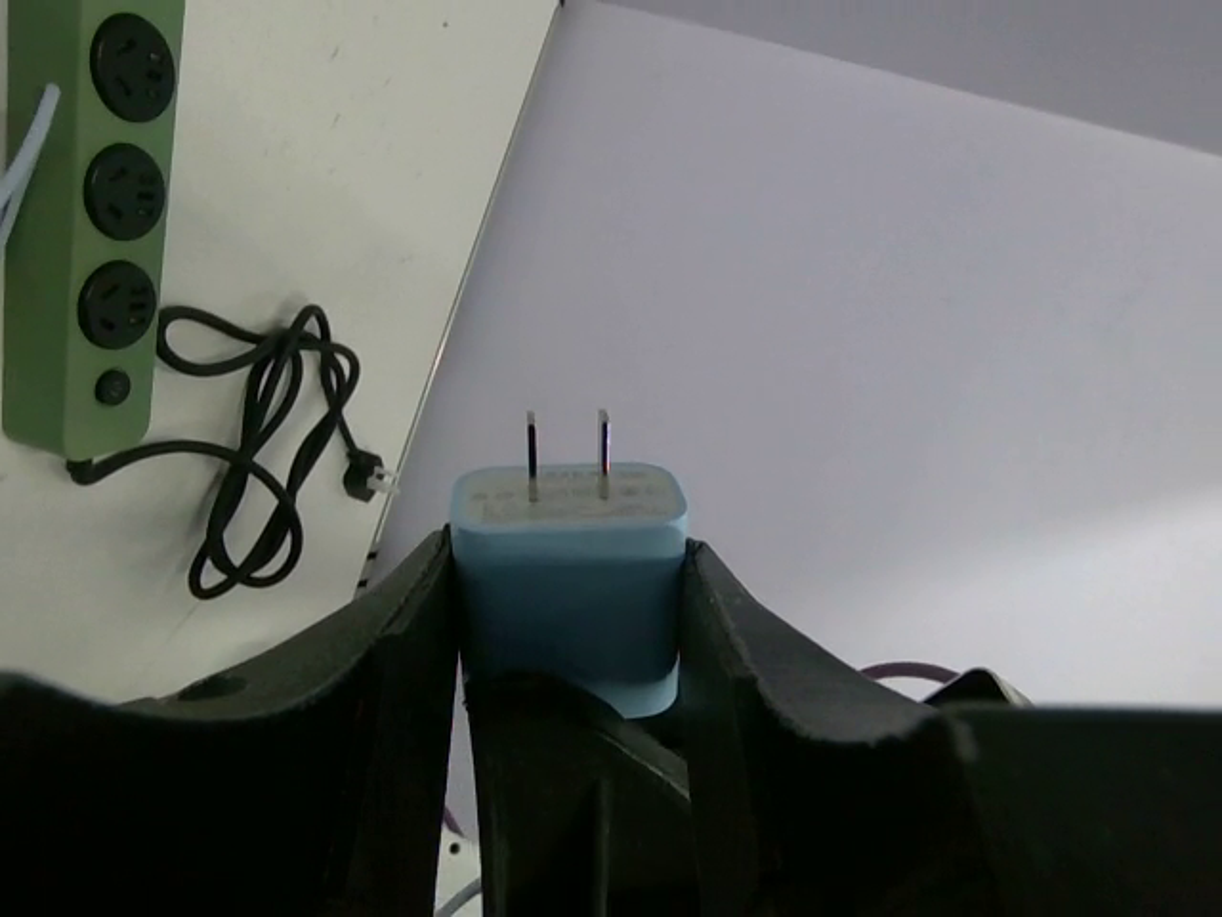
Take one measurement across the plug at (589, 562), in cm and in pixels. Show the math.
True size ≈ 3.8 cm
Opposite edges: (453, 554), (679, 568)
Size in pixels = √((679 - 453)² + (568 - 554)²) = 226 px
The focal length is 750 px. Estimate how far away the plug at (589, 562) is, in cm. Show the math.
Depth = focal length · true size / size in pixels = 750 · 3.8 / 226 = 12.6 cm
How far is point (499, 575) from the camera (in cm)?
12.5
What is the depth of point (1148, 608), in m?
0.70
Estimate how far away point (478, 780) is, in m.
0.14
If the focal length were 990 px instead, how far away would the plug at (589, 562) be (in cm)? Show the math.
Depth = focal length · true size / size in pixels = 990 · 3.8 / 226 = 16.6 cm
